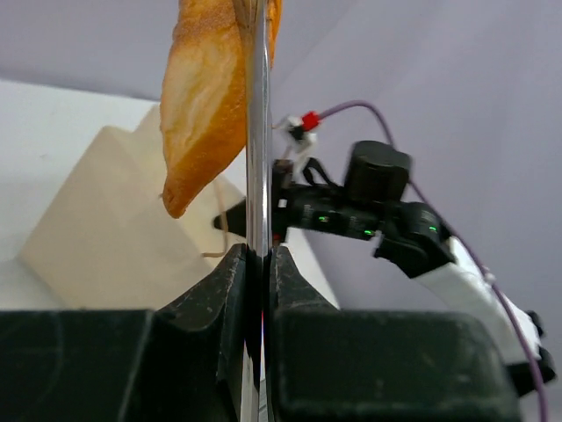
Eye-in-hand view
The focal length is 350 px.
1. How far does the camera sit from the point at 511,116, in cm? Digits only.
68.3
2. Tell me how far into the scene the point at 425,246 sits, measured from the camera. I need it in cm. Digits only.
38.6
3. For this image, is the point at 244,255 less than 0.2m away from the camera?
Yes
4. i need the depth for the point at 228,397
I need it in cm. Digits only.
7.2
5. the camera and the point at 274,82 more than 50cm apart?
Yes
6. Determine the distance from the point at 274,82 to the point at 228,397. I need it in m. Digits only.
1.047
